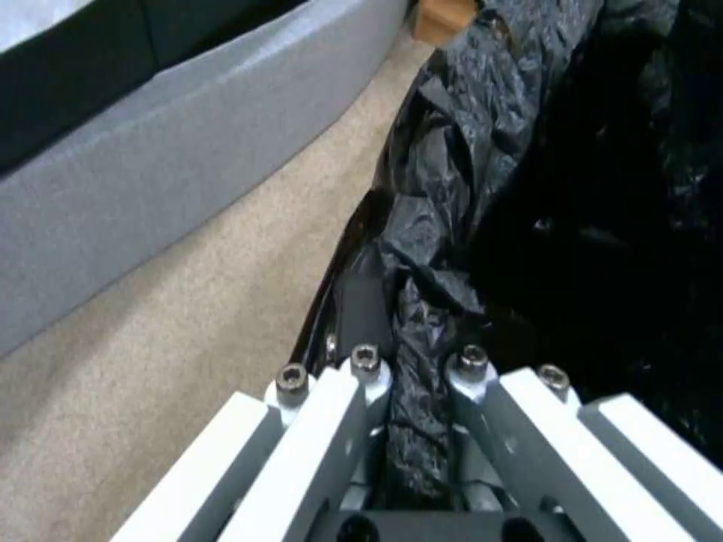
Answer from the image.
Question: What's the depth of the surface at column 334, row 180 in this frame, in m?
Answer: 0.686 m.

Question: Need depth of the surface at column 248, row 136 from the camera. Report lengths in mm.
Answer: 572 mm.

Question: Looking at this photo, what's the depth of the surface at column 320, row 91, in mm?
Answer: 667 mm.

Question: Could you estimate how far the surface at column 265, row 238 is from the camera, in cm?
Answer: 60.2 cm.

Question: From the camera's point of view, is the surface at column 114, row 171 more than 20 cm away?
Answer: Yes.

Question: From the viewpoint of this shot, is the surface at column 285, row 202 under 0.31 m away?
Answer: No.

